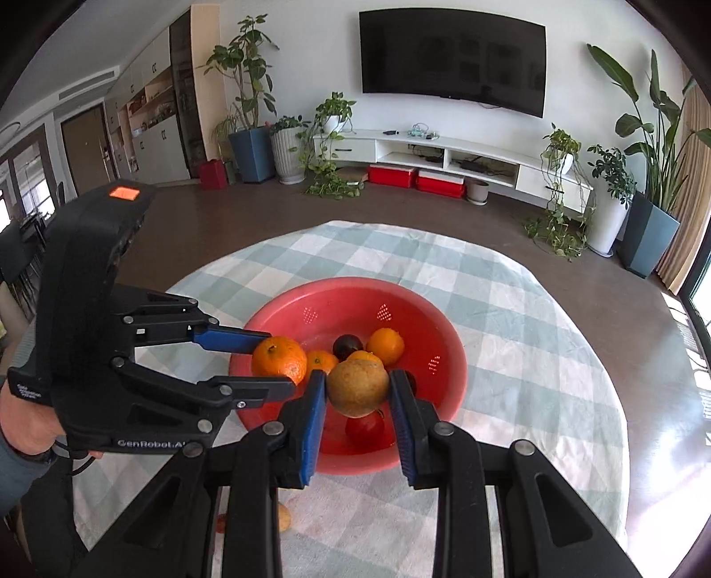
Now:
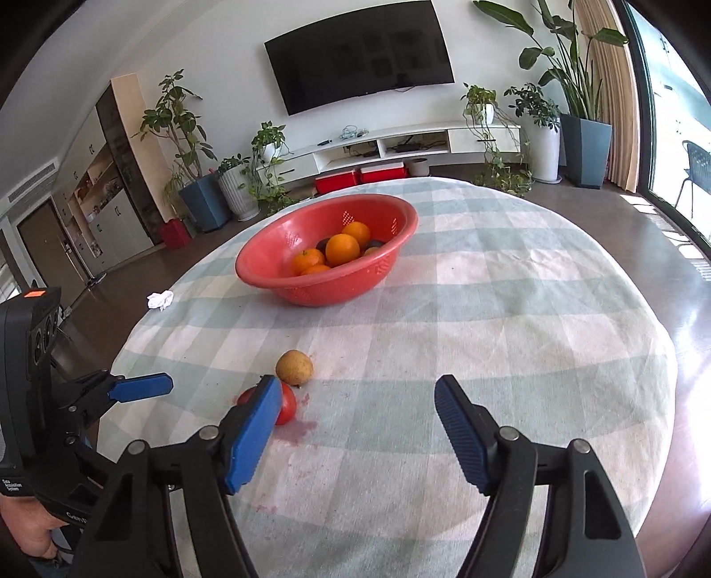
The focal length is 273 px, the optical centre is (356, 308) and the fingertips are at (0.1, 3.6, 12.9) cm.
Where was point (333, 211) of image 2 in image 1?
[371, 298]
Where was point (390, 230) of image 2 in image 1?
[427, 366]
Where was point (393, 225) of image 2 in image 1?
[432, 362]
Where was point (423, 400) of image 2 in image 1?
out of view
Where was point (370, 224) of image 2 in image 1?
[407, 340]
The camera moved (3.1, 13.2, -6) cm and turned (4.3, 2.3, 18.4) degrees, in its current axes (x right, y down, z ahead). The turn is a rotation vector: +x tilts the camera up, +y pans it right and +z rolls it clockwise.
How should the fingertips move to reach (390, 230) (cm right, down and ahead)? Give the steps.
Match in image 1: (427, 366)
Lens distortion: small
Without the rotation = (427, 366) rotated by (-4.3, -2.3, -18.4) degrees = (435, 363)
Disparity in y = 363 - 230 = 133 px
Pixels from centre = 363 - 308 = 55 px
Depth = (focal length · move down - pixels from centre · move ahead) / disparity = (273 · 13.2 - 55 · (-6)) / 133 = (3603.6 - (-330)) / 133 = 3933.6 / 133 = 29.6 cm
Right of the camera ≈ 3.8 cm
Down from the camera ≈ -8.8 cm
Offset = (right, down, depth) - fingertips = (3.8, -8.8, 29.6) - (0.1, 3.6, 12.9) = (3.7, -12.4, 16.7) cm
If I closed now, would that point be between the fingertips? no
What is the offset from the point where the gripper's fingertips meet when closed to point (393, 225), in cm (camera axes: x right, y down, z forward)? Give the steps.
Match in image 1: (432, 362)
Lens distortion: small
Without the rotation = (432, 362) rotated by (-4.3, -2.3, -18.4) degrees = (438, 357)
Disparity in y = 357 - 225 = 132 px
Pixels from centre = 357 - 308 = 49 px
Depth = (focal length · move down - pixels from centre · move ahead) / disparity = (273 · 13.2 - 49 · (-6)) / 132 = (3603.6 - (-294)) / 132 = 3897.6 / 132 = 29.5 cm
Right of the camera ≈ 4.1 cm
Down from the camera ≈ -9.3 cm
Offset = (right, down, depth) - fingertips = (4.1, -9.3, 29.5) - (0.1, 3.6, 12.9) = (4.0, -12.9, 16.6) cm
If I closed now, would that point be between the fingertips? no
